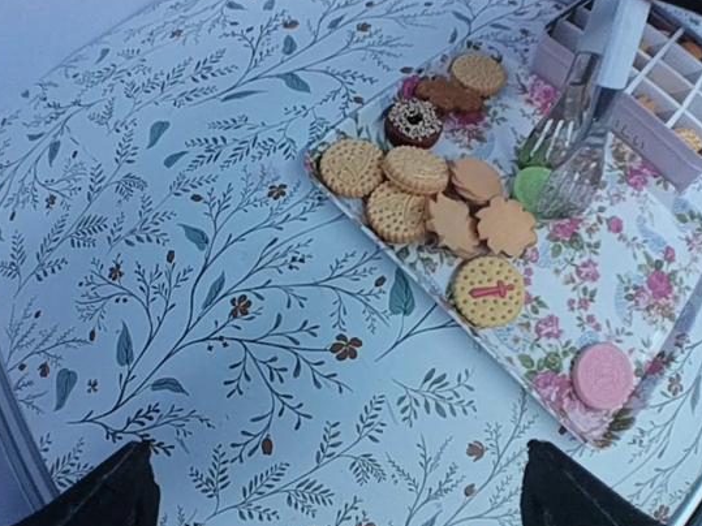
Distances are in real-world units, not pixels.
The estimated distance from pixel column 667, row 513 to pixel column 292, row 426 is 26.6cm.
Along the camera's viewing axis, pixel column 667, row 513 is 21.8cm out.
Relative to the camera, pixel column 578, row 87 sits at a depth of 23.3cm.
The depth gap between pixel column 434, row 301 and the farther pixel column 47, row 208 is 4.4cm.
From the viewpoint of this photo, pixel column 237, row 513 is 23.9cm away.
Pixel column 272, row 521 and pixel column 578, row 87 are 32.3cm apart.
